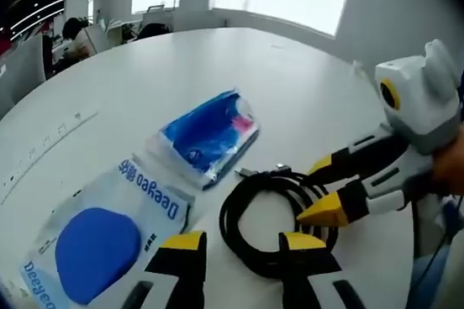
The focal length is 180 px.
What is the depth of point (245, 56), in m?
0.524
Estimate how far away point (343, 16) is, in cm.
127.1
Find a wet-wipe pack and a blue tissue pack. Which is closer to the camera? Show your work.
Wet-wipe pack: at (156, 206), depth ≈ 14.3 cm
Blue tissue pack: at (200, 145), depth ≈ 19.2 cm
Compare the depths: 14.3 < 19.2
Closer to the camera: wet-wipe pack
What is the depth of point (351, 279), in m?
0.125
